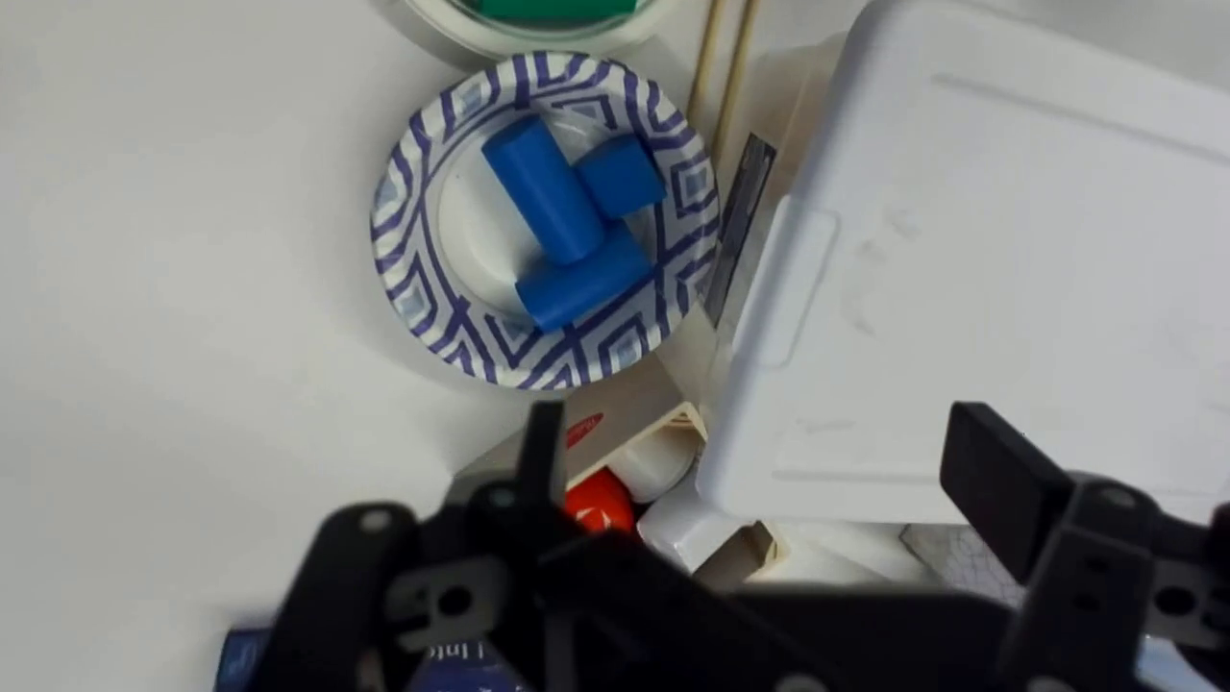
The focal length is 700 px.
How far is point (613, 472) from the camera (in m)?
0.366
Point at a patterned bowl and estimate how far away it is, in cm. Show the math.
Position in the image: (401, 216)
Opposite edges: (391, 306), (702, 139)
Apparent span = sqrt((702 - 391)**2 + (306 - 139)**2) = 353 px
Real span ~ 14.7 cm
Depth = focal length * real span / apparent span = 700 * 14.7 / 353 = 29.2 cm
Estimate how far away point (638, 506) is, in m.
0.373
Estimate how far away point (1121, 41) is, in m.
0.370
